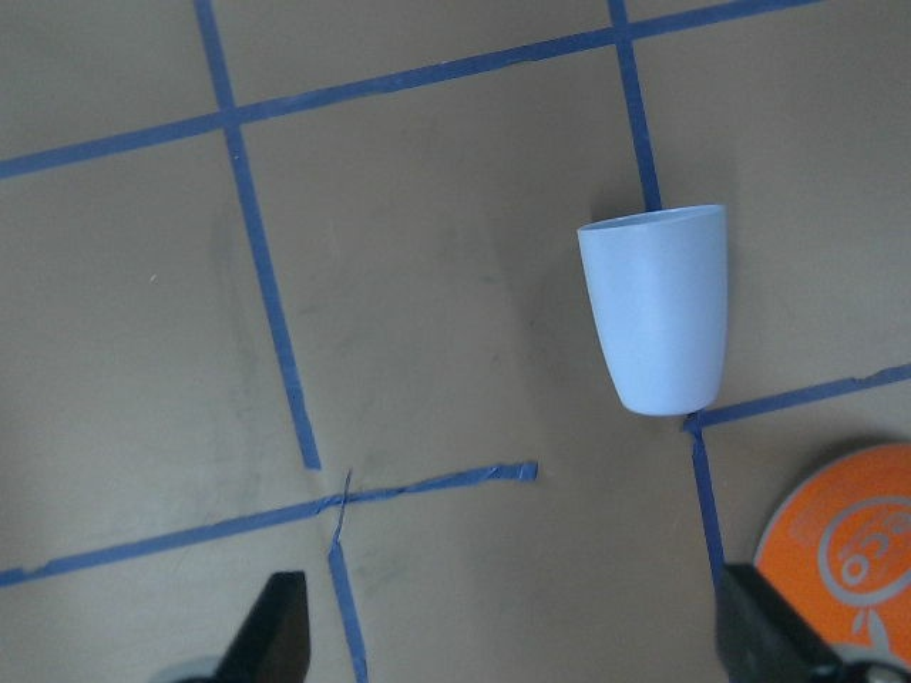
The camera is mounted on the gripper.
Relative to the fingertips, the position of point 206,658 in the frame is lower.
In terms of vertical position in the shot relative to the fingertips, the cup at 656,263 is further up.
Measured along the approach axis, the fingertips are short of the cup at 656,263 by 18.2 centimetres.
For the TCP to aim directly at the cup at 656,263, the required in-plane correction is 8.6 centimetres to the right and 7.9 centimetres up.
